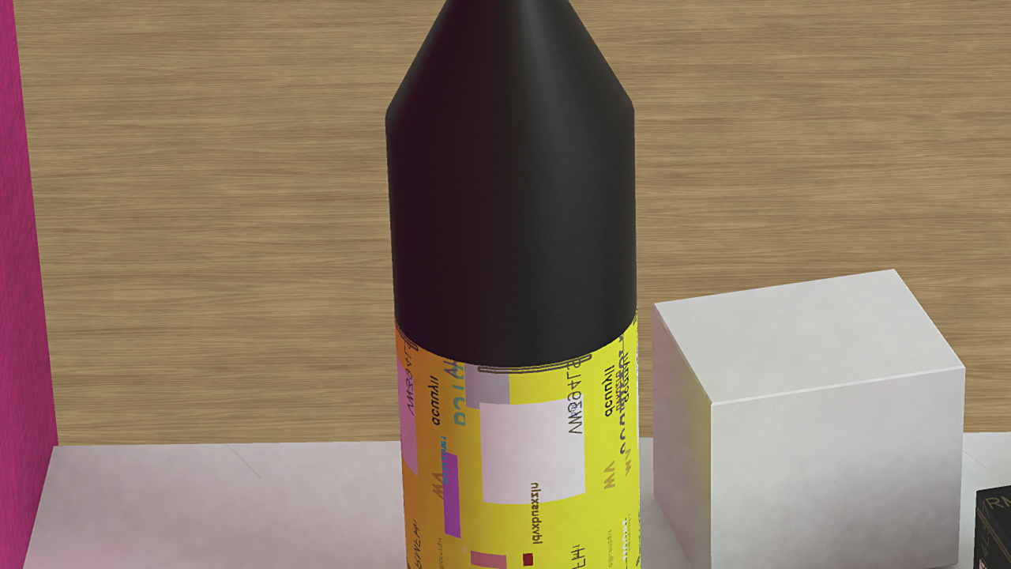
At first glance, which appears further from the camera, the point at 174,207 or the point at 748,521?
the point at 174,207

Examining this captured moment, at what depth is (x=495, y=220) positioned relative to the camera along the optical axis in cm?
123.8

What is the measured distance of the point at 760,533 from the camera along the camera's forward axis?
1.398 meters

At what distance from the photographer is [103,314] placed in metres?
2.883

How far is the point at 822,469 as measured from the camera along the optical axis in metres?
1.391

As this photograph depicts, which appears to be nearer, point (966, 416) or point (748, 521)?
point (748, 521)

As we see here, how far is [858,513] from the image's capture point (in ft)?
4.607

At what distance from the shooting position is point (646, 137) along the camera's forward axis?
313.8 cm

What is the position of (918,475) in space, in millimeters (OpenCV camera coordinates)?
(161, 74, 1403)

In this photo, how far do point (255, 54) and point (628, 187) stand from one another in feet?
6.803

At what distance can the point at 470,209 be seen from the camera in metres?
1.238

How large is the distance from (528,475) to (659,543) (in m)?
0.174

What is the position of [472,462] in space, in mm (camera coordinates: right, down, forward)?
(-12, 64, 1288)

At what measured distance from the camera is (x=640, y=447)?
1.514m

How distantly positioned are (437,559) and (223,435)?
1406 millimetres

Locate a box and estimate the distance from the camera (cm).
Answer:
[808,427], 138.0 cm

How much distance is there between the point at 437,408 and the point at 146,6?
2.173m

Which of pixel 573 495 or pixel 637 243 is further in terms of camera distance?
pixel 637 243
